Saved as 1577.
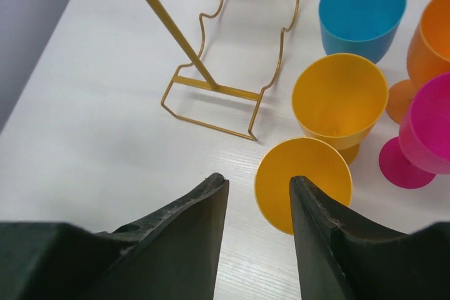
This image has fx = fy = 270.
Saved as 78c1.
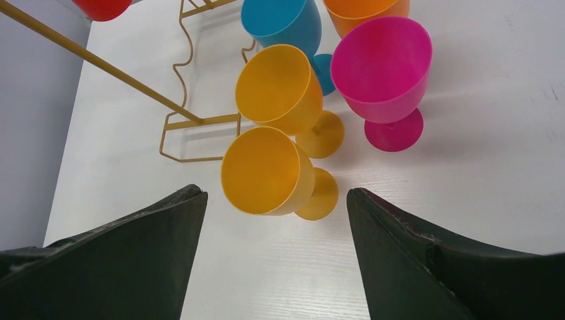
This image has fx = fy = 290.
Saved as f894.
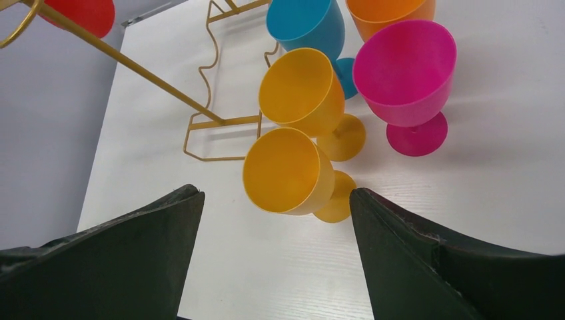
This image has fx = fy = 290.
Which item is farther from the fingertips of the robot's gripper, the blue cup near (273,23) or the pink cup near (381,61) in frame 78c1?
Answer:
the blue cup
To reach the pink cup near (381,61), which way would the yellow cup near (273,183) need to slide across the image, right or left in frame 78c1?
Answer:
right
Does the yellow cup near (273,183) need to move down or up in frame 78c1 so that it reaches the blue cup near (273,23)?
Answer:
up
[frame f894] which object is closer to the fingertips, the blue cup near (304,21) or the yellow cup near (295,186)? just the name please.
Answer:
the yellow cup
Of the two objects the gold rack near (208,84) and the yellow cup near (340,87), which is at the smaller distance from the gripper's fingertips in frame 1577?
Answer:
the yellow cup
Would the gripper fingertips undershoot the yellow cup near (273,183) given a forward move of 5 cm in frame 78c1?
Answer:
yes
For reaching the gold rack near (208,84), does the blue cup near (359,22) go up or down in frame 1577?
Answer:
down
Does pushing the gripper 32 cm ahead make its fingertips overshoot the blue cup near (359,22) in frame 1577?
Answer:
yes
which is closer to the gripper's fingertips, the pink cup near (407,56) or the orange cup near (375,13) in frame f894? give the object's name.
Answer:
the pink cup
